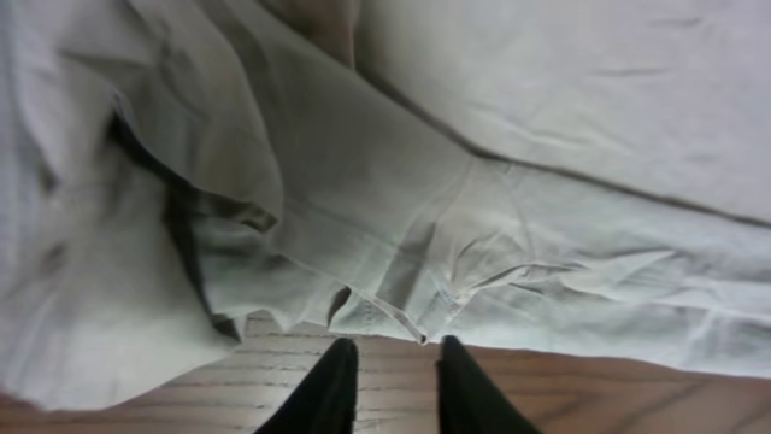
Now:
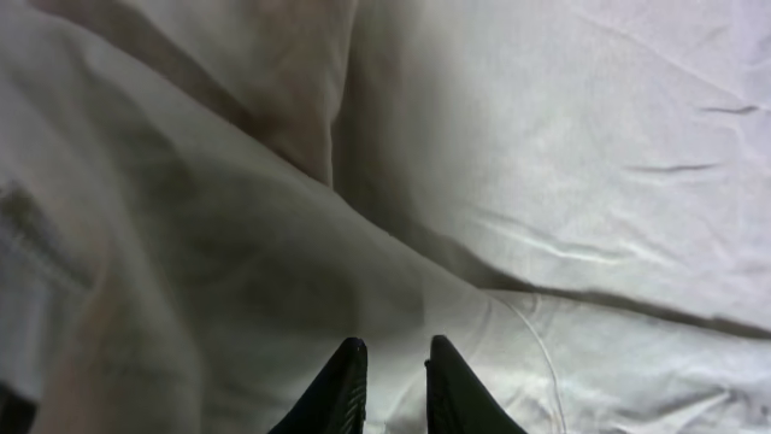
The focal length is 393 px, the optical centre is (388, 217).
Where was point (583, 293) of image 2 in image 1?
[551, 168]
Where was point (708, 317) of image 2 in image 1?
[661, 195]
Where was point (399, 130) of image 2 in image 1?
[402, 38]
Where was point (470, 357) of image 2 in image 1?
[462, 209]
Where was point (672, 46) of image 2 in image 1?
out of view
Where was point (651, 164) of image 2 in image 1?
[606, 68]
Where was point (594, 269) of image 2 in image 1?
[561, 151]
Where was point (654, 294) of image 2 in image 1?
[613, 175]
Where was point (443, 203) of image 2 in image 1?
[438, 94]
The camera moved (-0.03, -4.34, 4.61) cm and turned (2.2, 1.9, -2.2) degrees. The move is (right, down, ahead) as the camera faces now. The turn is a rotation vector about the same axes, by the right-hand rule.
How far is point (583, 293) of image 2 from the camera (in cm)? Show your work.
In image 1: (551, 168)
Lens distortion: small
Corrected for the turn = (551, 168) rotated by (-2.2, -1.9, 2.2) degrees = (537, 190)
Disparity in y = 190 - 293 = -103 px
Pixels from centre = 190 - 217 = -27 px
Depth = (focal length × move down - pixels from centre × move ahead) / disparity = (393 × (-4.34) - (-27) × 4.61) / (-103) = (-1705.62 - (-124.47)) / (-103) = -1581.15 / (-103) = 15.4 cm
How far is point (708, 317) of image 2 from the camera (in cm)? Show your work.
In image 1: (661, 195)
Lens distortion: small
Corrected for the turn = (661, 195) rotated by (-2.2, -1.9, 2.2) degrees = (642, 220)
Disparity in y = 220 - 317 = -97 px
Pixels from centre = 220 - 217 = 3 px
Depth = (focal length × move down - pixels from centre × move ahead) / disparity = (393 × (-4.34) - 3 × 4.61) / (-97) = (-1705.62 - 13.83) / (-97) = -1719.45 / (-97) = 17.7 cm
